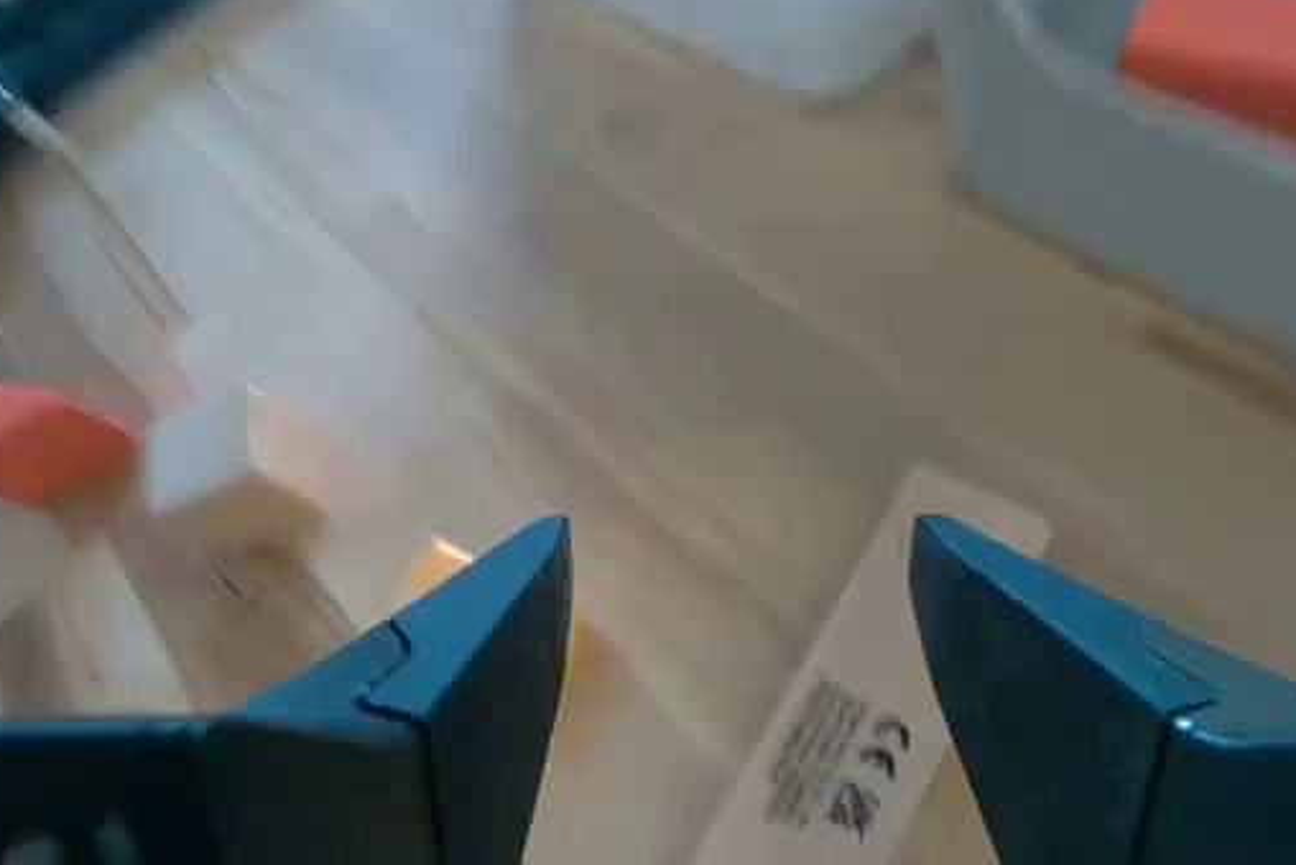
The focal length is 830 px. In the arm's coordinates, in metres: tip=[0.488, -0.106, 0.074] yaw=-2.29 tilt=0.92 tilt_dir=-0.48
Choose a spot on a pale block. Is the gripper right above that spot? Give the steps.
Pale block: at (845, 710)
Spot straight below the gripper: (832, 682)
Gap right in the image ~ 0.002 m
Gap up in the image ~ -0.006 m
Image right, in the arm's axes = (cos(yaw), sin(yaw)) = (cos(-2.29), sin(-2.29)) = (-0.659, -0.752)
Image up, in the arm's axes = (-sin(yaw), cos(yaw)) = (0.752, -0.659)
Move = gap right * image right + gap up * image up = 0.002 * (-0.659, -0.752) + (-0.006) * (0.752, -0.659) = (-0.006, 0.002) m
New position = tip + move = (0.488, -0.106) + (-0.006, 0.002) = (0.482, -0.104) m
Length of the move = sqrt((-0.006)**2 + 0.002**2) = 0.006 m
Lined up (within 0.02 m)? 0.006 < 0.02, so yes
